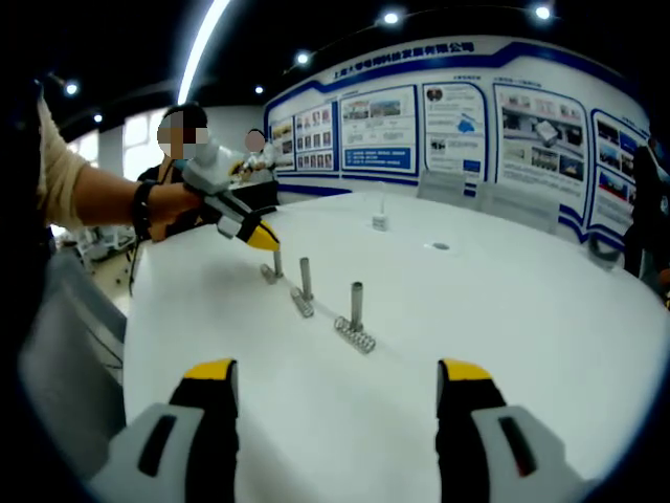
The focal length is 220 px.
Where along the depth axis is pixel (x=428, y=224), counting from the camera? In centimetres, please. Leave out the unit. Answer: 61.1
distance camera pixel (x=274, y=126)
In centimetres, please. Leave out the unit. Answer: 382.4
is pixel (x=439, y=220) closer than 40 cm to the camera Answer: No
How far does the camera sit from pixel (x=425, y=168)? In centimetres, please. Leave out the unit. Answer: 202.6
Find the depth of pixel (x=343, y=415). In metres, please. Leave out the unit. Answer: 0.140
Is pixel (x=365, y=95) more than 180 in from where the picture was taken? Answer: No
